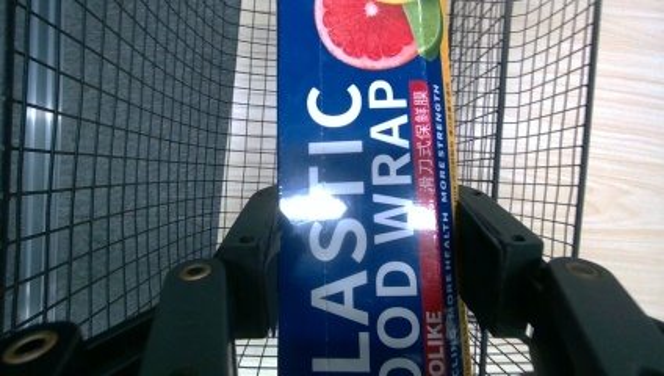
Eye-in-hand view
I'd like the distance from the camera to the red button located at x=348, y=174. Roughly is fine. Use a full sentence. I can't answer that: there isn't a red button in the photo.
Give me the range from the camera to the plastic wrap box located at x=364, y=195. Roughly is fine. Use a full sentence. The distance between the lens and the plastic wrap box located at x=364, y=195 is 9 cm.
